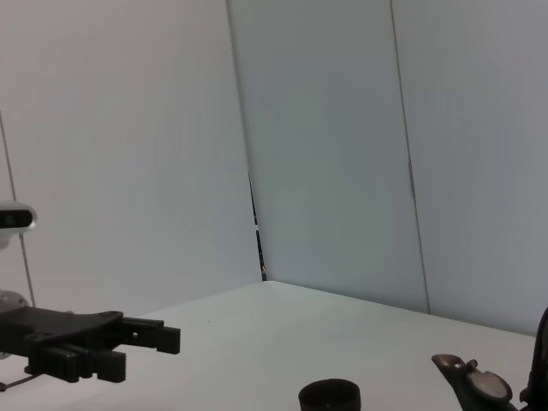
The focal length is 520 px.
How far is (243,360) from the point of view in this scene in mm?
607

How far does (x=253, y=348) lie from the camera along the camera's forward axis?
0.642 meters

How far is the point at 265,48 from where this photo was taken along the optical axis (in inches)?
34.66

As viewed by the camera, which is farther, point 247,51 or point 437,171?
point 247,51

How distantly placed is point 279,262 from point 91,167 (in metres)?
0.370

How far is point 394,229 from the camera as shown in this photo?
28.10 inches

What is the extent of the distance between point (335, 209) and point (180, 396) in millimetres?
385

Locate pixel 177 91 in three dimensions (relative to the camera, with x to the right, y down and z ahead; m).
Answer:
(-0.177, -0.201, 0.902)

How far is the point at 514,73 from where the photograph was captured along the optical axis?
1.767 feet

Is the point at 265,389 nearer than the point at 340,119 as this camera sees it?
Yes

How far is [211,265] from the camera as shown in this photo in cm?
94.8

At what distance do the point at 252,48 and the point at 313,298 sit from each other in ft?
1.462

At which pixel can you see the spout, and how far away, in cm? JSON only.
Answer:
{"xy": [453, 372], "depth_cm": 30.3}

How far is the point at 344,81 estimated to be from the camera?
0.740 metres

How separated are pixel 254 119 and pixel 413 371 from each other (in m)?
0.566

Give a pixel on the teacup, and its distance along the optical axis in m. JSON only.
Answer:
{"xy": [330, 396], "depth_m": 0.452}

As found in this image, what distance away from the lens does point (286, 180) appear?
0.903 m

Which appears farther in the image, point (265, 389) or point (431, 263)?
point (431, 263)

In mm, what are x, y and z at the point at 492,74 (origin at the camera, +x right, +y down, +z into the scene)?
(227, -141, 558)
